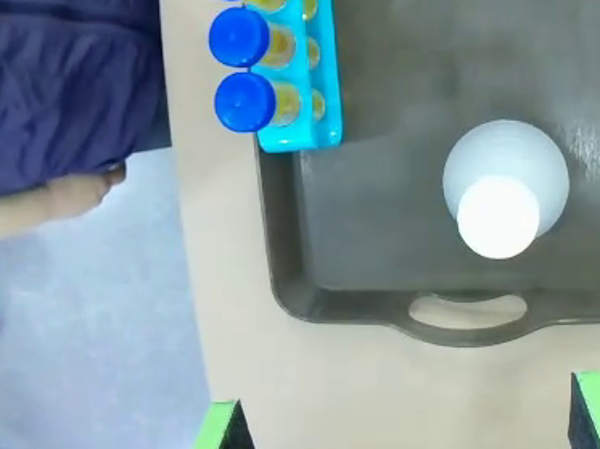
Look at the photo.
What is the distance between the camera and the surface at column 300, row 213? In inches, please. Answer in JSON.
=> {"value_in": 17}
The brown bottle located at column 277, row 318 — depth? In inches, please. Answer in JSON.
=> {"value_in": null}
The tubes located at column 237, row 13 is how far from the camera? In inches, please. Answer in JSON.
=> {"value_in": 12}
